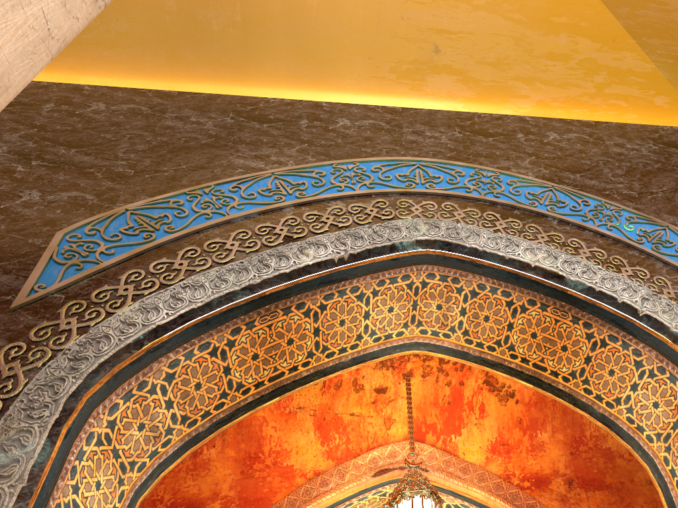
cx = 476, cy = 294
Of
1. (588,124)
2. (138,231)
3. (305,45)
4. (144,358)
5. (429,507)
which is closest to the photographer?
(144,358)

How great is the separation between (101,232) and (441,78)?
11.2ft

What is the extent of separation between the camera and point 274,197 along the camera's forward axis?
4.23m

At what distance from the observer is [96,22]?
16.3 ft

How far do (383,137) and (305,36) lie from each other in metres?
1.29

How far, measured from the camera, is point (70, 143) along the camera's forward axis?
4.36 metres

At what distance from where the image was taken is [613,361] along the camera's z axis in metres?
4.12

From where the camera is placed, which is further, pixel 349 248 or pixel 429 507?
pixel 429 507

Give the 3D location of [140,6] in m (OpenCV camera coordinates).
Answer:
(-3.00, -2.54, 4.97)

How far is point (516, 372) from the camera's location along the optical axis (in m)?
4.68

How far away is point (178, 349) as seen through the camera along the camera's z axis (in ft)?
10.8

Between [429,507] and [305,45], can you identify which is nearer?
[429,507]

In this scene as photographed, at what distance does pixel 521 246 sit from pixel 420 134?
6.18 ft

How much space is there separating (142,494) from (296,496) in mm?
2417

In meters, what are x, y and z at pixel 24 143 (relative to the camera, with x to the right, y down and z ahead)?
(-3.43, -1.14, 4.27)

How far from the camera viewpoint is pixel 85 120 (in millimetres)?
4628

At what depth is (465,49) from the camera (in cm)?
562

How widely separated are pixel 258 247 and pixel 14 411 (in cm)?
160

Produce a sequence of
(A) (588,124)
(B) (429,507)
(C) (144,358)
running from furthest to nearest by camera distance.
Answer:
(A) (588,124) > (B) (429,507) > (C) (144,358)

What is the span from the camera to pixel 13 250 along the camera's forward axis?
11.4 ft

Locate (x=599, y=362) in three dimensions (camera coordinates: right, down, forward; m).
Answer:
(0.94, 0.51, 4.20)

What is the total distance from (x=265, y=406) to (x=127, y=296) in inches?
51.9

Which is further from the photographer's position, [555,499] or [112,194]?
[555,499]
